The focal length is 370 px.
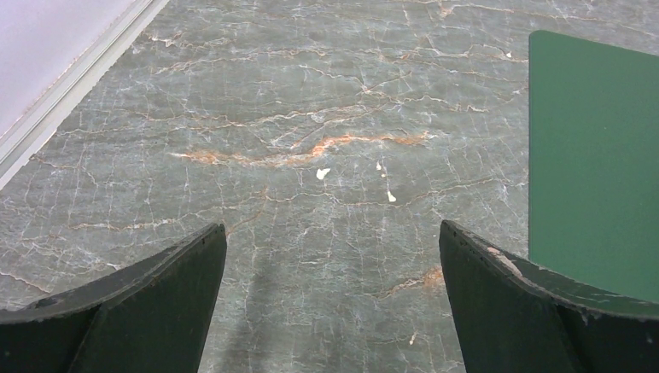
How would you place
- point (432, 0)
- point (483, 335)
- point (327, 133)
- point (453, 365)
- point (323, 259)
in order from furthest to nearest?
point (432, 0) > point (327, 133) > point (323, 259) > point (453, 365) > point (483, 335)

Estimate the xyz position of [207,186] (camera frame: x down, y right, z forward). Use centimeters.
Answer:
(0.0, -7.8, 23.5)

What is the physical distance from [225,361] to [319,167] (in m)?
0.126

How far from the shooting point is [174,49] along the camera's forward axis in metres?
0.300

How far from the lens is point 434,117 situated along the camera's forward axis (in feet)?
0.900

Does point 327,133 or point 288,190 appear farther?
point 327,133

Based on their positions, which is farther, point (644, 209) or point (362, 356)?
point (644, 209)

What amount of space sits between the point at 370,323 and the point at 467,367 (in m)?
0.082

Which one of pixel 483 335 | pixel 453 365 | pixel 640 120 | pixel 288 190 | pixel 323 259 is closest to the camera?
pixel 483 335

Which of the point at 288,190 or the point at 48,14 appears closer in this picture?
the point at 288,190

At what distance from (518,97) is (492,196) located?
102 mm

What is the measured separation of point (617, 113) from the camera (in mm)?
286

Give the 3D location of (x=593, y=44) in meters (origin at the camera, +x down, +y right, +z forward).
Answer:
(-0.130, 0.243, 0.330)

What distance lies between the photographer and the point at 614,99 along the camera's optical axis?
29.3 centimetres

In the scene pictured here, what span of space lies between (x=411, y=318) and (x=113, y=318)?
0.520ft

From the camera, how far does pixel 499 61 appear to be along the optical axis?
1.020 feet

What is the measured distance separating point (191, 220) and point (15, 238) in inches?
3.84

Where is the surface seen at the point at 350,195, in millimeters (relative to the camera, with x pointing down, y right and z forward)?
(5, 13, 236)

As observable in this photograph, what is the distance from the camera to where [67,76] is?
30.6 centimetres

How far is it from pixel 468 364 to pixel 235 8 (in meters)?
0.331

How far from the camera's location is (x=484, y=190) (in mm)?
242

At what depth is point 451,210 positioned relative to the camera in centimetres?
23.4

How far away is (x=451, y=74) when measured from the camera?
0.300 metres
